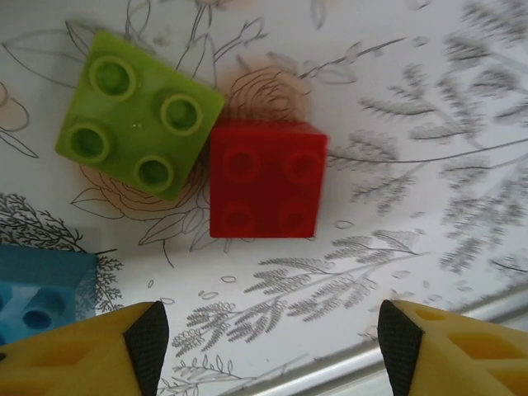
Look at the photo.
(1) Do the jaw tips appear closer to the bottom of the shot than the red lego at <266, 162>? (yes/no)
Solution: yes
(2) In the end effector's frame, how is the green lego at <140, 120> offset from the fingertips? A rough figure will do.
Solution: 32 millimetres to the left / 55 millimetres up / 8 millimetres forward
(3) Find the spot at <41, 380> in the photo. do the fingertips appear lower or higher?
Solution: higher
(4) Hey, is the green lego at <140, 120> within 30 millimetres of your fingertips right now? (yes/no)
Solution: no
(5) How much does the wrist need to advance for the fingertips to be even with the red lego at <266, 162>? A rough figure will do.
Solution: approx. 11 millimetres
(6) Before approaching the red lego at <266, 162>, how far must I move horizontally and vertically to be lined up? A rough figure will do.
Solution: 2 millimetres to the left / 43 millimetres up
